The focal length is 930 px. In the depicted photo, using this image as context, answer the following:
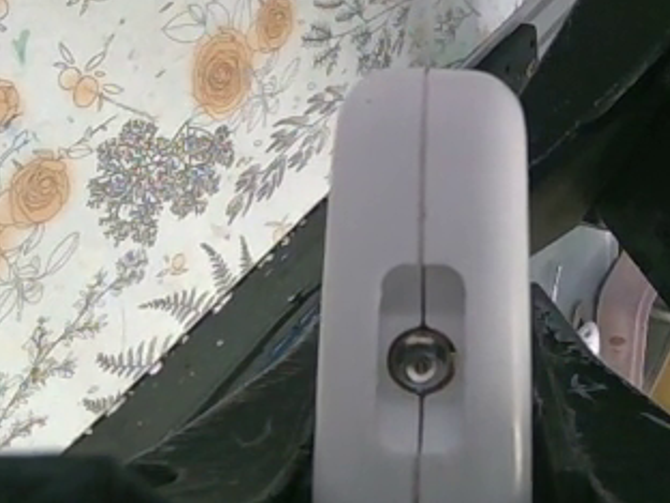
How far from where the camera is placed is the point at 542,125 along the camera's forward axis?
16.8cm

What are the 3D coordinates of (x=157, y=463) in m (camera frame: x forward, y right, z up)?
(0.080, -0.014, -0.017)

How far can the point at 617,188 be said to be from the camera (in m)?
0.20

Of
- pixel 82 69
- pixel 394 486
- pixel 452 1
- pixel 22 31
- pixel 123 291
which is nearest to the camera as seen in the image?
pixel 394 486

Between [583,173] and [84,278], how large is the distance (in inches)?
10.90

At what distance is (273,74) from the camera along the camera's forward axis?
46.9 cm

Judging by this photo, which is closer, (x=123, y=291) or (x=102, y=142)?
(x=102, y=142)

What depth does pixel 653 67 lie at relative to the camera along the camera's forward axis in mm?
155

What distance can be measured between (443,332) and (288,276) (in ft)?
1.49

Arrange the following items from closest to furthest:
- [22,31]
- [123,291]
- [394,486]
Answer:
1. [394,486]
2. [22,31]
3. [123,291]

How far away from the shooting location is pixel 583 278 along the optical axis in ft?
3.10

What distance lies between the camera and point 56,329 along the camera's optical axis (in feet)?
1.33

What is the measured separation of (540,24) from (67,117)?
44.4cm

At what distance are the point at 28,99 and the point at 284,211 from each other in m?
0.17

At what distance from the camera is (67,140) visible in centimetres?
38.0

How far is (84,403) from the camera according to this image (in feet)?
1.41

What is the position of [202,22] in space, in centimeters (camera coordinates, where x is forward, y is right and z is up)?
(41.9, -5.8, 10.3)

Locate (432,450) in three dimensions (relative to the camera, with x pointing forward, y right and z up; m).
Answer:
(0.069, 0.007, -0.015)

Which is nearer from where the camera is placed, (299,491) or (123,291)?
(299,491)

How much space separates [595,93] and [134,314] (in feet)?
1.03

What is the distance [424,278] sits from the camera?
73mm

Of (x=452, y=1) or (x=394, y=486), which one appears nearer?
(x=394, y=486)
